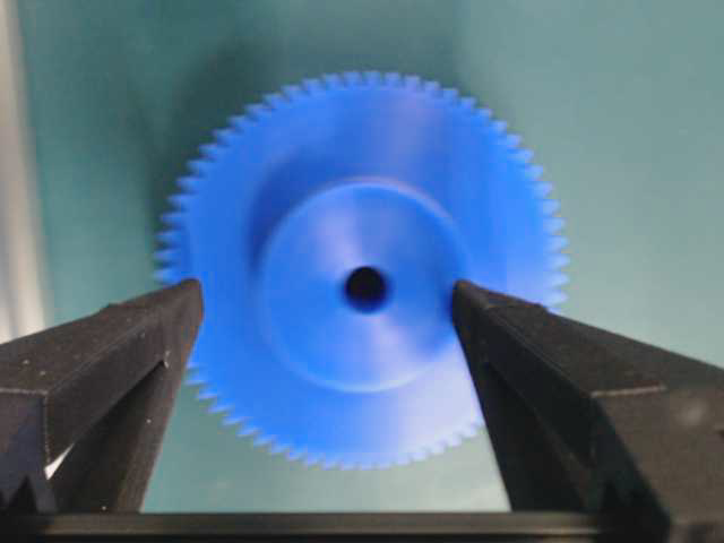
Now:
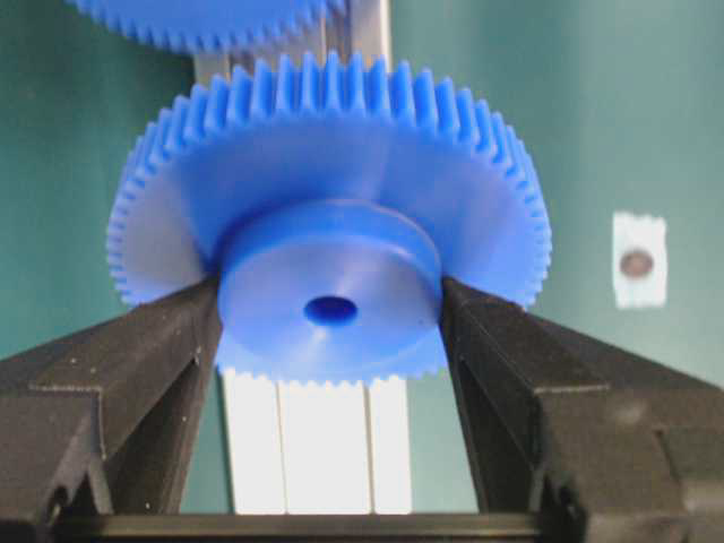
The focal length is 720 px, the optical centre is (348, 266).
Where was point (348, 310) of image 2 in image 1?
moved
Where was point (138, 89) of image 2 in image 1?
out of view
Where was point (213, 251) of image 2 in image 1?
moved
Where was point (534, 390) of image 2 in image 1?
on the gripper
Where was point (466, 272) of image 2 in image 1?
moved
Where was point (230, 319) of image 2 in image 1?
moved
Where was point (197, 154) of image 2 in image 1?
moved
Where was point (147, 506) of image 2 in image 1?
on the gripper
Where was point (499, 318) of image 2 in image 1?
on the gripper
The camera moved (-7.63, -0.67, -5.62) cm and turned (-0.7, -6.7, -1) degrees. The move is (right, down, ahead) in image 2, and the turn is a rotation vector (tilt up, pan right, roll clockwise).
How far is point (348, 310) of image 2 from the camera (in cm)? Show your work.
In image 1: it moved, so can't triangulate
Depth by eye ~ 15.4 cm
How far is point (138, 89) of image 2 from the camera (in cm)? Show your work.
In image 1: out of view, so can't triangulate
Depth by eye ~ 25.3 cm
